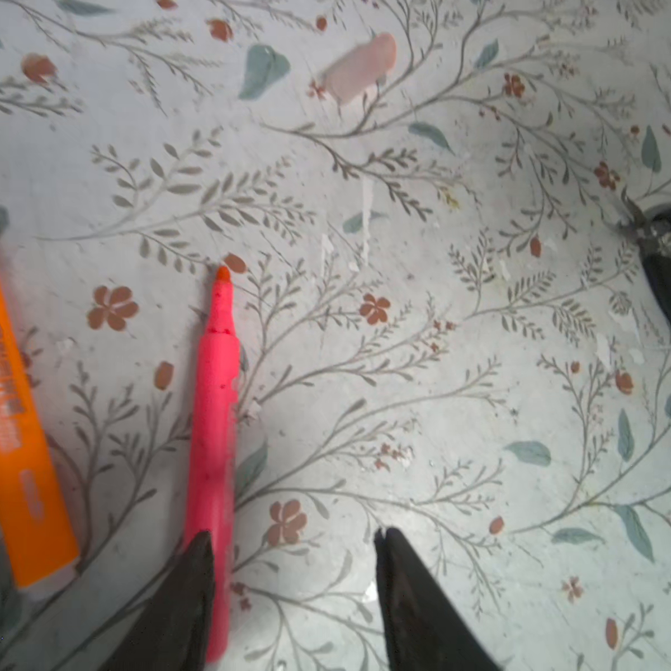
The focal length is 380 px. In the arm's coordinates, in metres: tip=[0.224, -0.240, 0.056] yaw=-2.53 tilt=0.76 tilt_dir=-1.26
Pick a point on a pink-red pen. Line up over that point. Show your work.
Pink-red pen: pixel (211, 506)
Spot straight below the gripper: (262, 515)
Offset right in the picture ≈ -0.018 m
Offset up in the picture ≈ 0.005 m
Picture right, in the arm's axes = (cos(yaw), sin(yaw)) = (cos(-2.53), sin(-2.53)) = (-0.819, -0.574)
Picture up, in the arm's axes = (-sin(yaw), cos(yaw)) = (0.574, -0.819)
Move = offset right × picture right + offset up × picture up = -0.018 × (-0.819, -0.574) + 0.005 × (0.574, -0.819) = (0.018, 0.006) m
New position = tip + move = (0.224, -0.240) + (0.018, 0.006) = (0.242, -0.234) m
Distance to move = √(0.018² + 0.006²) = 0.019 m
Lined up already (within 0.02 m)? 0.019 < 0.02, so yes
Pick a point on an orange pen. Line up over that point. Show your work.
Orange pen: pixel (24, 487)
Spot straight below the gripper: (262, 515)
Offset right in the picture ≈ -0.071 m
Offset up in the picture ≈ 0.012 m
Picture right, in the arm's axes = (cos(yaw), sin(yaw)) = (cos(-2.53), sin(-2.53)) = (-0.819, -0.574)
Picture up, in the arm's axes = (-sin(yaw), cos(yaw)) = (0.574, -0.819)
Move = offset right × picture right + offset up × picture up = -0.071 × (-0.819, -0.574) + 0.012 × (0.574, -0.819) = (0.065, 0.031) m
New position = tip + move = (0.224, -0.240) + (0.065, 0.031) = (0.289, -0.209) m
Distance to move = √(0.065² + 0.031²) = 0.072 m
Lined up already (within 0.02 m)? 0.072 ≥ 0.02, so no
